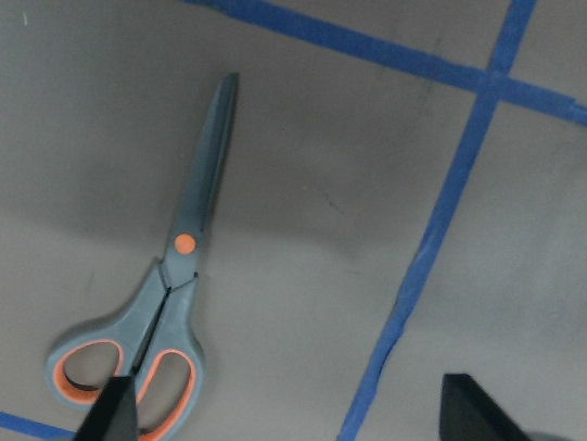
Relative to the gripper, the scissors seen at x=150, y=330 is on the left.
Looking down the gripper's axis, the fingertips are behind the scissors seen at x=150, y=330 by 9.1 centimetres.
